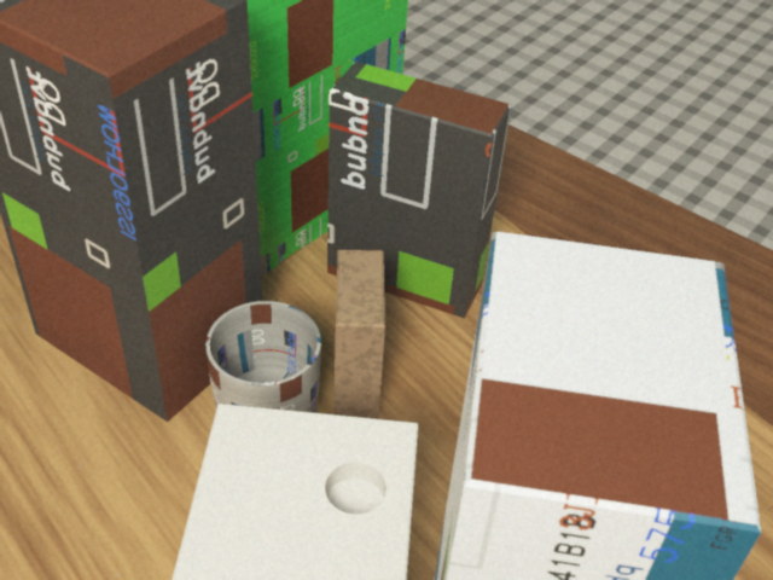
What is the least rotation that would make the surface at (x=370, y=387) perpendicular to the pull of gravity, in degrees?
90
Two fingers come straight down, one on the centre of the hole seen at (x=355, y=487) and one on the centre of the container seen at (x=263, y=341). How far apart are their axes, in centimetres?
9.4
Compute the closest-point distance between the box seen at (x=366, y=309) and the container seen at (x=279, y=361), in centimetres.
0.5
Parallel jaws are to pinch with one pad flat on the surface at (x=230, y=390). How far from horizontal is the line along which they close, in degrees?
1
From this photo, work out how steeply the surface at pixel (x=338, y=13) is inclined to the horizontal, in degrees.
90
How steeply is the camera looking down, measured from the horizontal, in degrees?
45
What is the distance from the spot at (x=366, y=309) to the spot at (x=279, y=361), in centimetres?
5.7
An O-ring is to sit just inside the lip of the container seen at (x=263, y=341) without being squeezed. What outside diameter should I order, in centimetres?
3.8
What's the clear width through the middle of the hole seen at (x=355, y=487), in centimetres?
1.6
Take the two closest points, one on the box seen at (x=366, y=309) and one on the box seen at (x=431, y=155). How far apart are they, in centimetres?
2.8
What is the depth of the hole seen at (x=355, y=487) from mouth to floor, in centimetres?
0.8
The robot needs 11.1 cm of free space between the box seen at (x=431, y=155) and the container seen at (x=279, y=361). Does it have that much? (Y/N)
N
